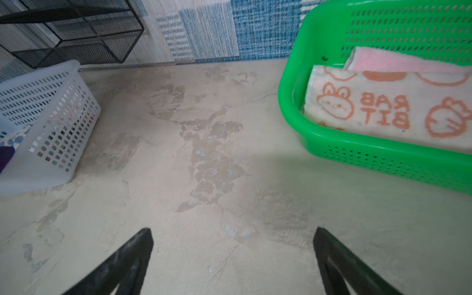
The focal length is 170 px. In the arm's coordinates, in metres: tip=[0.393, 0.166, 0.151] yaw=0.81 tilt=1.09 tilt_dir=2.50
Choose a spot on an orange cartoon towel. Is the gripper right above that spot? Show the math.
Orange cartoon towel: pixel (413, 108)
Spot straight below the gripper: (256, 255)
Error right in the picture ≈ 0.213 m
Error up in the picture ≈ 0.138 m
Picture right, in the arm's axes = (cos(yaw), sin(yaw)) = (cos(0.81), sin(0.81)) = (0.689, 0.724)
Picture up, in the arm's axes = (-sin(yaw), cos(yaw)) = (-0.724, 0.689)
Move = error right * picture right + error up * picture up = 0.213 * (0.689, 0.724) + 0.138 * (-0.724, 0.689) = (0.047, 0.249) m
New position = tip + move = (0.393, 0.166) + (0.047, 0.249) = (0.440, 0.415) m
Distance to move = sqrt(0.047^2 + 0.249^2) = 0.253 m
Lined up (within 0.02 m)? 0.253 >= 0.02, so no
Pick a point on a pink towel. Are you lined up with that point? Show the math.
Pink towel: pixel (367, 58)
Spot straight below the gripper: (256, 255)
Error right in the picture ≈ 0.209 m
Error up in the picture ≈ 0.249 m
Picture right, in the arm's axes = (cos(yaw), sin(yaw)) = (cos(0.81), sin(0.81)) = (0.689, 0.724)
Picture up, in the arm's axes = (-sin(yaw), cos(yaw)) = (-0.724, 0.689)
Move = error right * picture right + error up * picture up = 0.209 * (0.689, 0.724) + 0.249 * (-0.724, 0.689) = (-0.036, 0.323) m
New position = tip + move = (0.393, 0.166) + (-0.036, 0.323) = (0.357, 0.489) m
Distance to move = sqrt((-0.036)^2 + 0.323^2) = 0.325 m
Lined up (within 0.02 m)? 0.325 >= 0.02, so no
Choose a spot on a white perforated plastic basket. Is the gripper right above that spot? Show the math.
White perforated plastic basket: pixel (38, 169)
Spot straight below the gripper: (256, 255)
Error right in the picture ≈ -0.339 m
Error up in the picture ≈ 0.115 m
Picture right, in the arm's axes = (cos(yaw), sin(yaw)) = (cos(0.81), sin(0.81)) = (0.689, 0.724)
Picture up, in the arm's axes = (-sin(yaw), cos(yaw)) = (-0.724, 0.689)
Move = error right * picture right + error up * picture up = -0.339 * (0.689, 0.724) + 0.115 * (-0.724, 0.689) = (-0.317, -0.166) m
New position = tip + move = (0.393, 0.166) + (-0.317, -0.166) = (0.076, 0.000) m
Distance to move = sqrt((-0.317)^2 + (-0.166)^2) = 0.358 m
Lined up (within 0.02 m)? 0.358 >= 0.02, so no
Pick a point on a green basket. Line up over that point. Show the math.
Green basket: pixel (420, 28)
Spot straight below the gripper: (256, 255)
Error right in the picture ≈ 0.276 m
Error up in the picture ≈ 0.260 m
Picture right, in the arm's axes = (cos(yaw), sin(yaw)) = (cos(0.81), sin(0.81)) = (0.689, 0.724)
Picture up, in the arm's axes = (-sin(yaw), cos(yaw)) = (-0.724, 0.689)
Move = error right * picture right + error up * picture up = 0.276 * (0.689, 0.724) + 0.260 * (-0.724, 0.689) = (0.002, 0.379) m
New position = tip + move = (0.393, 0.166) + (0.002, 0.379) = (0.395, 0.545) m
Distance to move = sqrt(0.002^2 + 0.379^2) = 0.379 m
Already lined up (within 0.02 m)? 0.379 >= 0.02, so no
